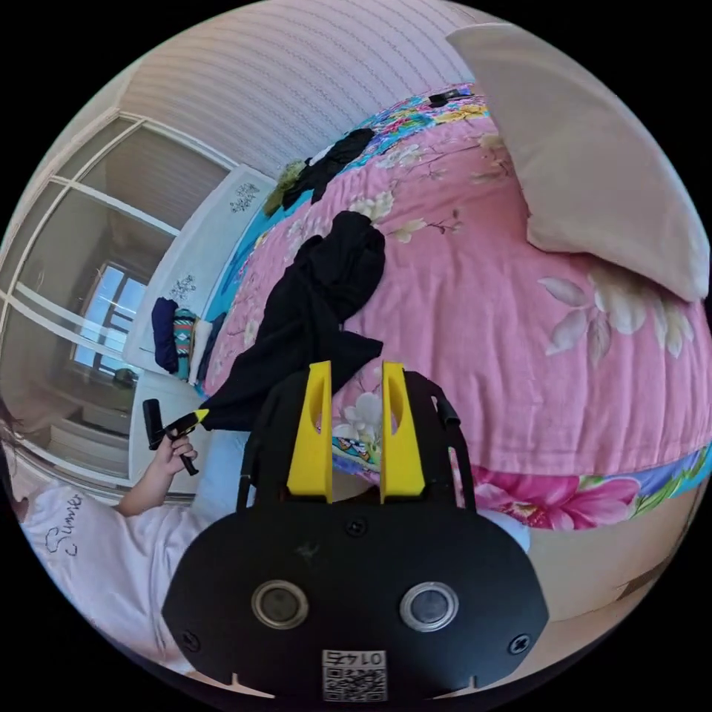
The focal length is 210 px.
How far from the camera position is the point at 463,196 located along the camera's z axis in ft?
0.87

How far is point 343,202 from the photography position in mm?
515

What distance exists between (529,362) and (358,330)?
235mm

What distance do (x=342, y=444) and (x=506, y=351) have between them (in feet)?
0.85

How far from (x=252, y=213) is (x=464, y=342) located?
2176 mm

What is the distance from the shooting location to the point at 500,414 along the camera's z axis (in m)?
0.18

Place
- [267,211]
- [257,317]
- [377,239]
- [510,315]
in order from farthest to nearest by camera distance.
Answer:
[267,211]
[257,317]
[377,239]
[510,315]

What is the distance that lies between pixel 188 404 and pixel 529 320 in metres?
1.92

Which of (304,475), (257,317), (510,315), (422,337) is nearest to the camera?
(304,475)

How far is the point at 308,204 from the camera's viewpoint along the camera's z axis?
71.9 cm

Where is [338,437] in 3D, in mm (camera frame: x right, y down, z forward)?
(-30, 110, 305)

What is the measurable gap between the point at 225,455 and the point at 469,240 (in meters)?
0.72

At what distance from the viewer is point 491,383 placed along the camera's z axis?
0.19 meters

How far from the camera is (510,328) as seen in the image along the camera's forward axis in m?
0.19

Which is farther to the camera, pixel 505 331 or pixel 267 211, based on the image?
pixel 267 211

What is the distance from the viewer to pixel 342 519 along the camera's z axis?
0.149ft

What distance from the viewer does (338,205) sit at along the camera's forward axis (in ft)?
1.73

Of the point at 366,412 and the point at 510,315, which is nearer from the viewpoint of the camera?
the point at 510,315

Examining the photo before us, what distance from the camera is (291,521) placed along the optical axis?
0.145 ft

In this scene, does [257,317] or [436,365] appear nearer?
[436,365]

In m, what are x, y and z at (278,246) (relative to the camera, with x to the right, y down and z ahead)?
(-0.323, -0.477, 0.735)

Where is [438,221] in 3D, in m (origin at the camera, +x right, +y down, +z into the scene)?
(0.133, -0.235, 0.282)

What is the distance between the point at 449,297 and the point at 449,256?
6.9cm
